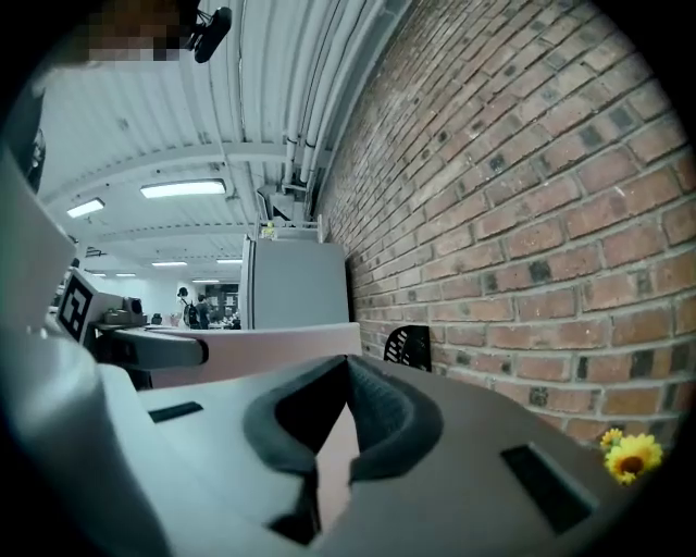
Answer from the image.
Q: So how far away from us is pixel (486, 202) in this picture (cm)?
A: 27.3 centimetres.
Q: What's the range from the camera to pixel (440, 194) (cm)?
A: 38.7 centimetres.
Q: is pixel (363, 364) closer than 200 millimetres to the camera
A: Yes.
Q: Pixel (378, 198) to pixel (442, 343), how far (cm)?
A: 61.9 centimetres.
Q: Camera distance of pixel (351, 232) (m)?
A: 1.000 metres.
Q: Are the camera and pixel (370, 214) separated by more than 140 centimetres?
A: No.
